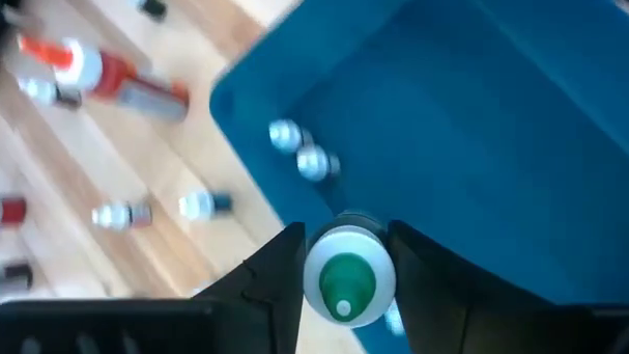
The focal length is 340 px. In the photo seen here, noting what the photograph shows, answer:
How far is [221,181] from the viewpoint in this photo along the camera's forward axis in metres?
0.284

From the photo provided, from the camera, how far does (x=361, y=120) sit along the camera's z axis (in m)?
0.245

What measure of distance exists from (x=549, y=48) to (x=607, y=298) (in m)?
0.151

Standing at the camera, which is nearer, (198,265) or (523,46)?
(523,46)

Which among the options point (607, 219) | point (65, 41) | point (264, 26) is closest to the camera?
point (607, 219)

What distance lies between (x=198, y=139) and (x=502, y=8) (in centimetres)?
25.0

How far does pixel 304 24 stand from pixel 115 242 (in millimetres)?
264

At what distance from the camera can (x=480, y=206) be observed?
0.714 ft

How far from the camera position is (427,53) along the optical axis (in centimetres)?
23.3

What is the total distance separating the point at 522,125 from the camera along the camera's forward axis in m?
0.212

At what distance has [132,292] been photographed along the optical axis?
0.307 meters

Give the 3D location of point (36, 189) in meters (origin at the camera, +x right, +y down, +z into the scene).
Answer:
(-0.298, 0.013, 0.361)

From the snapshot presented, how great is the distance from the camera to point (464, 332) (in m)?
0.060

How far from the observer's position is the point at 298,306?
89mm

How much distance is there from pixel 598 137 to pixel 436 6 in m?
0.133

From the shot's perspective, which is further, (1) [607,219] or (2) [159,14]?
(2) [159,14]

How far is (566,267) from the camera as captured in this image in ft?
0.650

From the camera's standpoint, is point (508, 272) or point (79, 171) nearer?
point (508, 272)

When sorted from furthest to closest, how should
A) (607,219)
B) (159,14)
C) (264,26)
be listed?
(159,14) > (264,26) > (607,219)

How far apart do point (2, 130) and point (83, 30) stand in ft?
0.515

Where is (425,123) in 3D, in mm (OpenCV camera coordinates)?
(77, -37, 231)

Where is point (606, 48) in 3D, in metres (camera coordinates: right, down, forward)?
(0.143, -0.063, 0.160)
